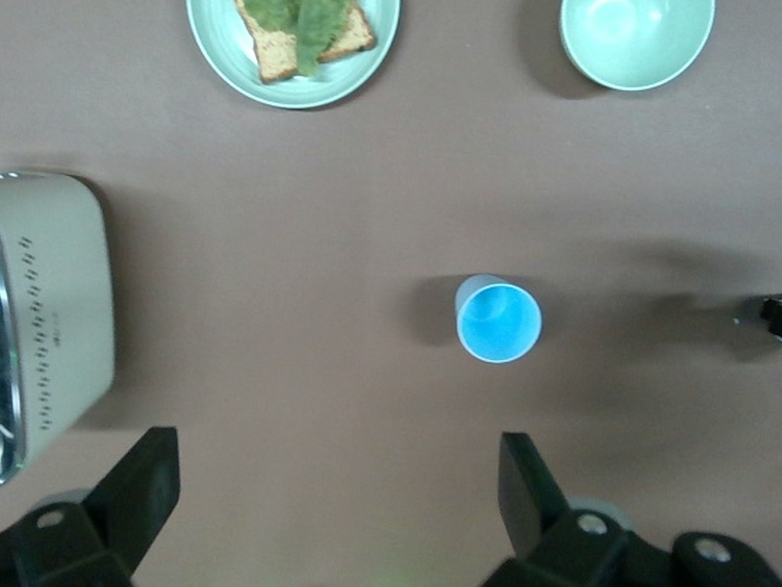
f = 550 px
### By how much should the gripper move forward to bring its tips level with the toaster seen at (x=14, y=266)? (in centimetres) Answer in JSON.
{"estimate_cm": 26}

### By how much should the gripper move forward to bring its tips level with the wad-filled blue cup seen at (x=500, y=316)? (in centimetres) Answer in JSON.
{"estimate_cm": 41}

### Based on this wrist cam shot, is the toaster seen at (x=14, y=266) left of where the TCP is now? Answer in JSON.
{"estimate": true}

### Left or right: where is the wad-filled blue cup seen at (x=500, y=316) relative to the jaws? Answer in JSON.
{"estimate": "right"}

